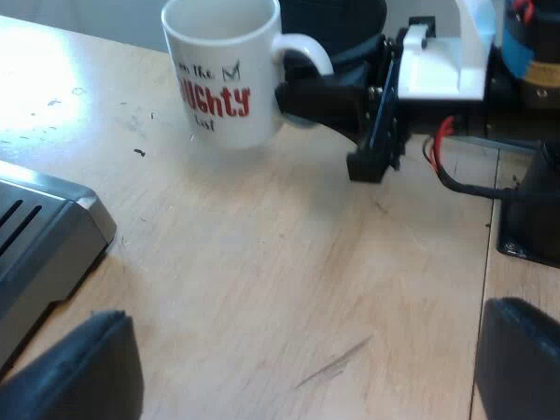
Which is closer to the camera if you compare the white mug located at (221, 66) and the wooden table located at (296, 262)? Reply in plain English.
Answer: Depth-wise, of the white mug located at (221, 66) and the wooden table located at (296, 262), the nearer is the white mug.
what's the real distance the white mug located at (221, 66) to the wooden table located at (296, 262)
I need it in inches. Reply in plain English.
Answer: Measured point to point, the white mug located at (221, 66) and the wooden table located at (296, 262) are 6.6 in apart.
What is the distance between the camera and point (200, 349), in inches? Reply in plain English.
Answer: In camera coordinates, point (200, 349) has a depth of 15.7 in.
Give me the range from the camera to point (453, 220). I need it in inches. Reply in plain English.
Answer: Along the camera's viewing axis, point (453, 220) is 19.4 in out.
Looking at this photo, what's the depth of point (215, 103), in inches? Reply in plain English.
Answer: Point (215, 103) appears at a camera distance of 15.6 in.
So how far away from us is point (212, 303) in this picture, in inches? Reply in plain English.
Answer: The distance from the camera to point (212, 303) comes out to 16.8 in.
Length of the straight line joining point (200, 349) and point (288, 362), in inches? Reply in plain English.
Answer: The estimated distance from point (288, 362) to point (200, 349) is 2.5 in.
